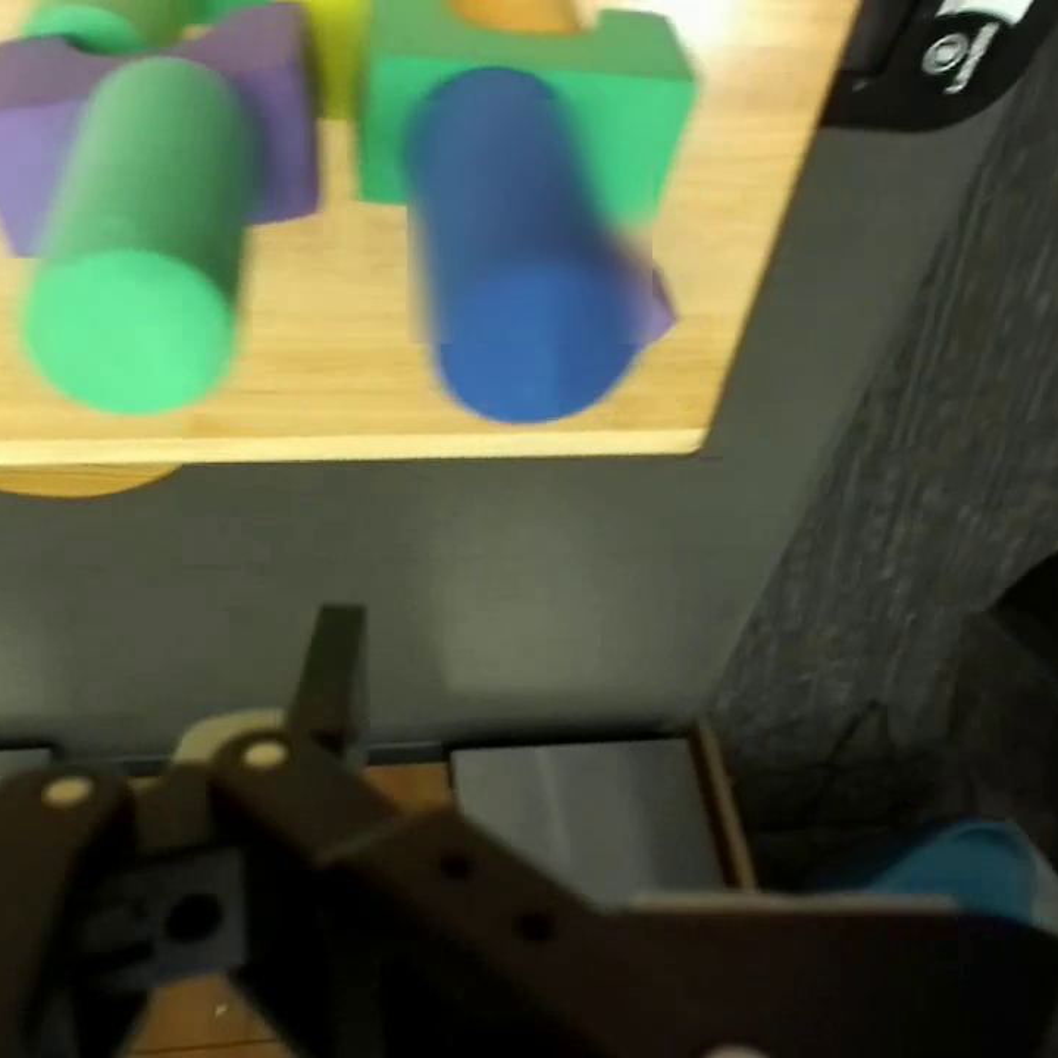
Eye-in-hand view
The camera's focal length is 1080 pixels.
- If the image were mistakenly rotated 180 degrees, which side of centre would the green cylinder at (128,325) land on, left or right?
(A) right (B) left
- A
- If this photo were flipped top to bottom, which half would the green cylinder at (128,325) appear in, right or left?
(A) right (B) left
- B
